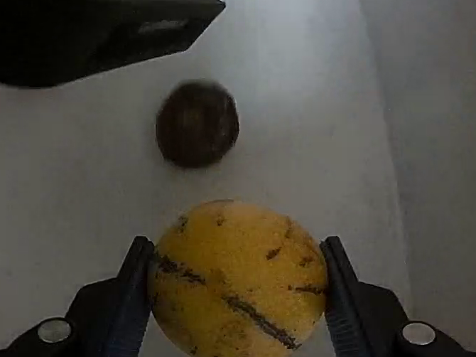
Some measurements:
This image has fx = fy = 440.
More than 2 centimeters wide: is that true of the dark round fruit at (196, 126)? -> Yes.
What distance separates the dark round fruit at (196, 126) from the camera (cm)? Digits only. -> 20.2
